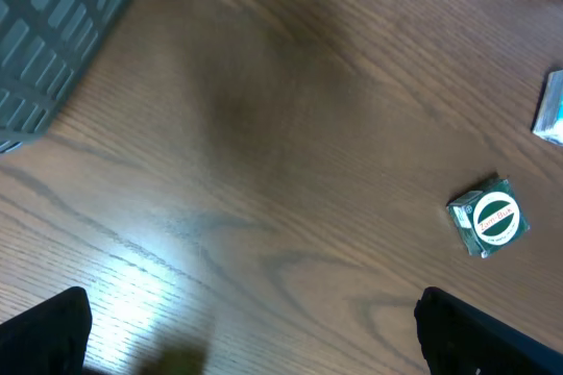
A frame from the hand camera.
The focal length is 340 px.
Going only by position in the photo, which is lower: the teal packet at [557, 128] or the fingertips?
the fingertips

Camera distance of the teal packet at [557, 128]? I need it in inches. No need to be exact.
14 inches

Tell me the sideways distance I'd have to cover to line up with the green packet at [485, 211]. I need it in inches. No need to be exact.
10 inches right

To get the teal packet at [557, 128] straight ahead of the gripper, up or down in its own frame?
down

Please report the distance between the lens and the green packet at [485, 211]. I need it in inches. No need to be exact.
14 inches

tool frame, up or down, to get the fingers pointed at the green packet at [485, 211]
down

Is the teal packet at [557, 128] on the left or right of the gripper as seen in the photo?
right

